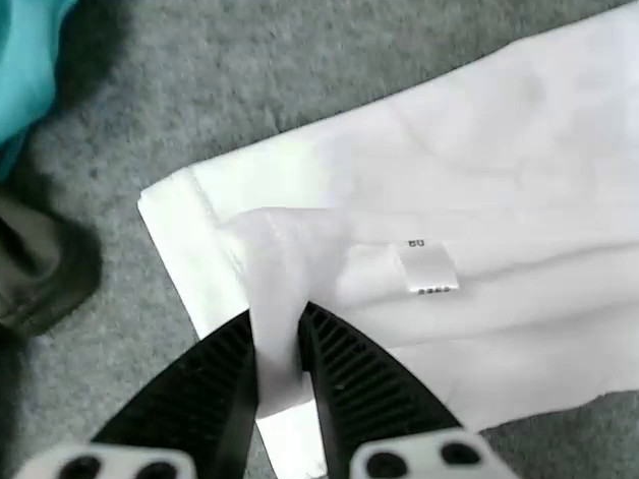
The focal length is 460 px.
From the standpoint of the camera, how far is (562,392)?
0.166 meters

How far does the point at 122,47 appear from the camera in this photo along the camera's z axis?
18.2 cm

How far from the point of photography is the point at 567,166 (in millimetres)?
167

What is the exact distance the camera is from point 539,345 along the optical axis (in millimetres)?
165

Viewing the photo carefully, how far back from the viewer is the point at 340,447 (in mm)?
84

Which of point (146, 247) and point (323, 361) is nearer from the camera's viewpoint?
point (323, 361)

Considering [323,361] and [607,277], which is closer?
[323,361]

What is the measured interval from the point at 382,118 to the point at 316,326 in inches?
3.21

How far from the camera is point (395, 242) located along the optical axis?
0.547 ft

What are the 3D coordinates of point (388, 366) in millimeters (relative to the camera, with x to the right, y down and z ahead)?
(15, 28, 103)

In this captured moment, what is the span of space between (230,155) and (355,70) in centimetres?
6.0

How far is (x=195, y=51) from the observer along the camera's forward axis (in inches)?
7.15

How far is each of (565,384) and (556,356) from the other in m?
0.011

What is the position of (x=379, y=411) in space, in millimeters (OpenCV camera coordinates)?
(12, 33, 91)

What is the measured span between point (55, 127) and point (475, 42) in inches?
6.69

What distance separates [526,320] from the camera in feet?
0.541
